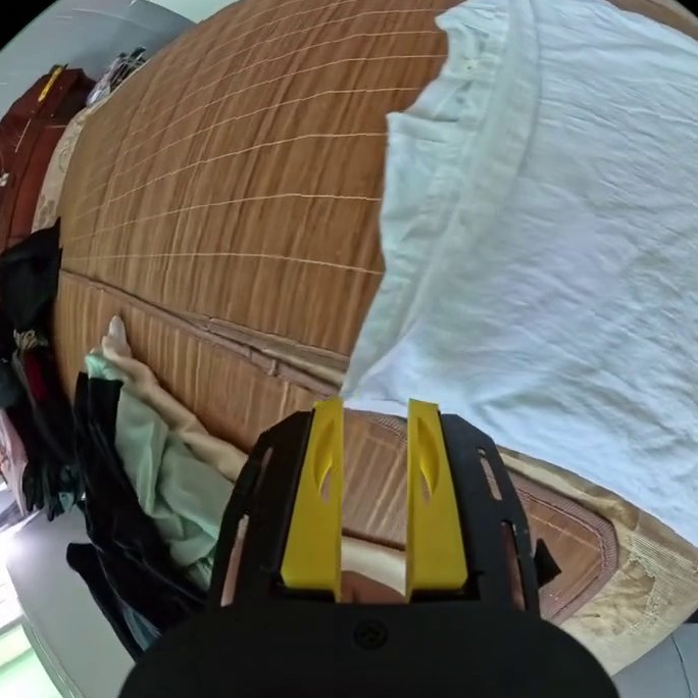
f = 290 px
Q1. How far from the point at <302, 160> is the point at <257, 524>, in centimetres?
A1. 30.4 cm

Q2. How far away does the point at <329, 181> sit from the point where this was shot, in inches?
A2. 9.8 in

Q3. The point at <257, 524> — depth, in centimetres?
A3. 6.5 cm

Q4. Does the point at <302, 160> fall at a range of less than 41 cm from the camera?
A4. yep

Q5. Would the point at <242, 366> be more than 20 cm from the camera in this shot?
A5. yep

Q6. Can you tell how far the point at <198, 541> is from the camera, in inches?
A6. 9.7 in

